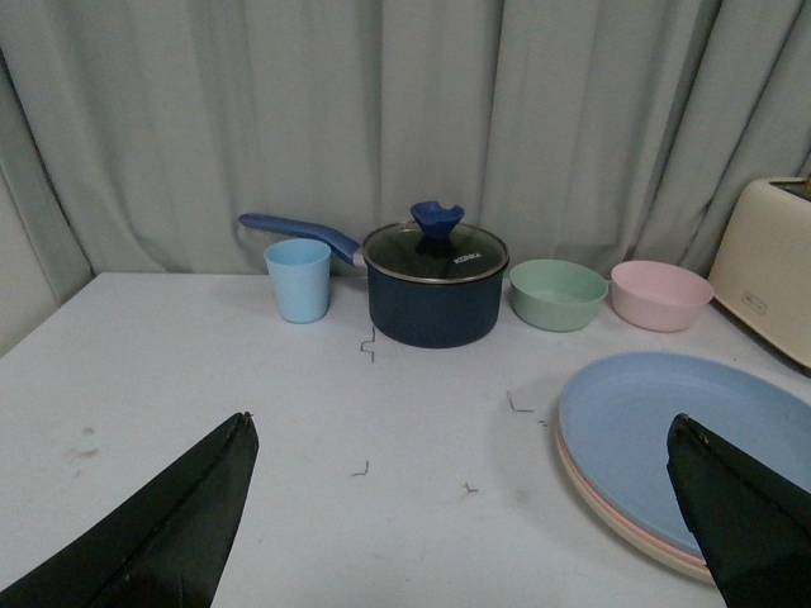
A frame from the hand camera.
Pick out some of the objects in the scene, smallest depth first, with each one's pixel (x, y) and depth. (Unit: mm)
blue plate: [616, 416], 463 mm
dark blue saucepan: [435, 279], 519 mm
light blue cup: [298, 269], 563 mm
glass pot lid: [404, 251], 568 mm
beige toaster: [760, 272], 583 mm
gray curtain: [598, 134], 592 mm
gray curtain: [41, 250], 611 mm
pink bowl: [650, 295], 671 mm
green bowl: [546, 294], 673 mm

